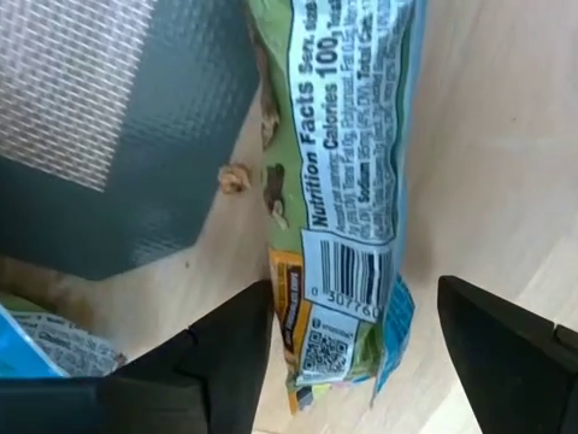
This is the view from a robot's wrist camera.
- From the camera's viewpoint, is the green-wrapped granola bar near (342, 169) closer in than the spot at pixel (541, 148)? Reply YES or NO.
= YES
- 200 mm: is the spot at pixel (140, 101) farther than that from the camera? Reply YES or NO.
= NO
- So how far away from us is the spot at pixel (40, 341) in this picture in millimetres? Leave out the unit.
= 94
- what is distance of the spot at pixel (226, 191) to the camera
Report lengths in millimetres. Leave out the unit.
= 98
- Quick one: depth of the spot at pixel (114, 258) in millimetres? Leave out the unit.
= 104
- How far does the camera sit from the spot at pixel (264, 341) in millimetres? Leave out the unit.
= 92
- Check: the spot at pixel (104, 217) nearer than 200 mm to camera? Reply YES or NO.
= YES
